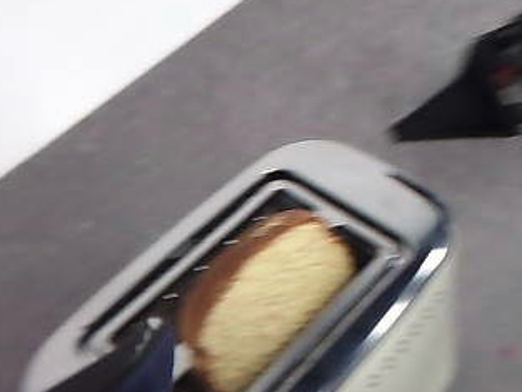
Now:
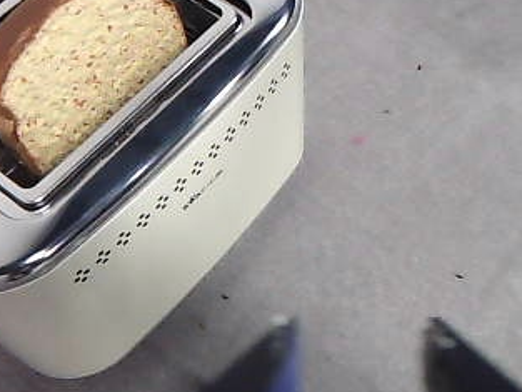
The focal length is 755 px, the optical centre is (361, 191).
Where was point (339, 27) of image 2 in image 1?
[484, 238]
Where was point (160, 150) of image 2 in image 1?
[326, 385]
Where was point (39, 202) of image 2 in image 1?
out of view
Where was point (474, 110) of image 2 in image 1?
out of view
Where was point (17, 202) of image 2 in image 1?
out of view
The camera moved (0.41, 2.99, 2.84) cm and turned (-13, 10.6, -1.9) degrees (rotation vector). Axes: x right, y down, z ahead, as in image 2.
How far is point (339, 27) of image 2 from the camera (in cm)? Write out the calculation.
In image 1: (484, 238)
Lens distortion: small
Without the rotation = (484, 238) rotated by (13, -10.6, 1.9) degrees = (345, 67)
Disparity in y = 67 - 27 = 40 px
Pixels from centre = 67 - 191 = -124 px
Depth = (focal length * move down - pixels from centre * move ahead) / disparity = (755 * 2.99 - (-124) * 2.84) / 40 = (2257.45 - (-352.16)) / 40 = 2609.61 / 40 = 65.2 cm
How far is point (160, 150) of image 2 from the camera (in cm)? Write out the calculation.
In image 1: (326, 385)
Lens distortion: small
Without the rotation = (326, 385) rotated by (13, -10.6, 1.9) degrees = (182, 208)
Disparity in y = 208 - 150 = 58 px
Pixels from centre = 208 - 191 = 17 px
Depth = (focal length * move down - pixels from centre * move ahead) / disparity = (755 * 2.99 - 17 * 2.84) / 58 = (2257.45 - 48.28) / 58 = 2209.17 / 58 = 38.1 cm
